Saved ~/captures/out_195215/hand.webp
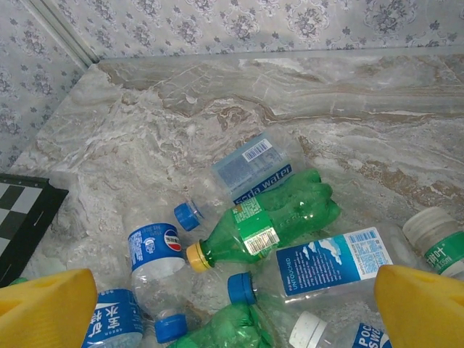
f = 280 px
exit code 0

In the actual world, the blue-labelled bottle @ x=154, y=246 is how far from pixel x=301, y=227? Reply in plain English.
Approximately 151 mm.
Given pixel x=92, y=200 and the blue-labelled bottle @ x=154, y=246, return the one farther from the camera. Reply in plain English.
Pixel x=92, y=200, I'd say.
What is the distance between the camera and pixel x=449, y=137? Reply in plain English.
It's 317 mm away.
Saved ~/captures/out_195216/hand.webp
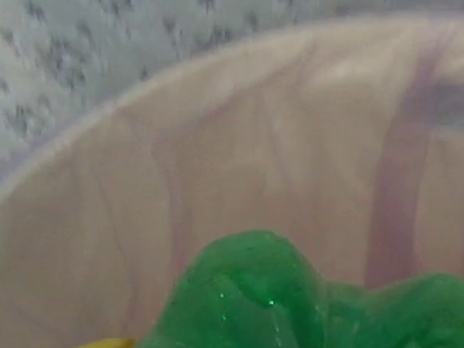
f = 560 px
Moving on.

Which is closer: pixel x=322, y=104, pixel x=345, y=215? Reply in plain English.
Going with pixel x=322, y=104.
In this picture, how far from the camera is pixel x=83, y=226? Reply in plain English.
Approximately 197 mm.
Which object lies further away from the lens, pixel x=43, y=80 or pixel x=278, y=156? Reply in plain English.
I'd go with pixel x=43, y=80.
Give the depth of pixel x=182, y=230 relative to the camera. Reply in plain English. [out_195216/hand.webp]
231 mm, roughly.
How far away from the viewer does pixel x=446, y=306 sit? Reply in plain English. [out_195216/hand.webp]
That's 75 mm.
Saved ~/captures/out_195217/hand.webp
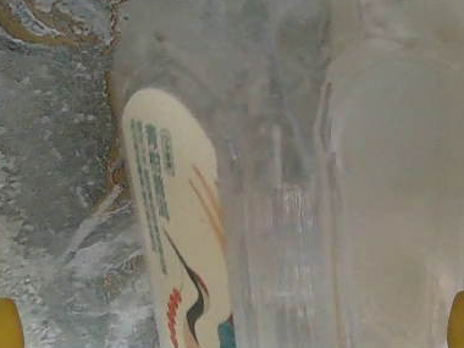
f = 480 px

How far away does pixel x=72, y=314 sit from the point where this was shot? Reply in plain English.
That's 120 mm.
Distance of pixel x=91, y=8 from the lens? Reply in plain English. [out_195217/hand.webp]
Roughly 102 mm.
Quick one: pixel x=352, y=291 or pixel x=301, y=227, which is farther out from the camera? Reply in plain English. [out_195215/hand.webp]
Looks like pixel x=301, y=227.
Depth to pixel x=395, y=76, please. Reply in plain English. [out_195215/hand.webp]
That's 384 mm.
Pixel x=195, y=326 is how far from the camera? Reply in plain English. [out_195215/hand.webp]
Estimated at 293 mm.
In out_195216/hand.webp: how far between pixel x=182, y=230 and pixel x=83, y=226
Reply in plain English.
They're about 46 mm apart.
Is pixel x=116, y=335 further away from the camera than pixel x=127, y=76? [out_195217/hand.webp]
yes
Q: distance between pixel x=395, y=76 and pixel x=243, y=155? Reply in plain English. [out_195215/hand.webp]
Best guess: 248 mm.
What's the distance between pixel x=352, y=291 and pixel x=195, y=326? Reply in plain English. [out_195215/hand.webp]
Approximately 162 mm.
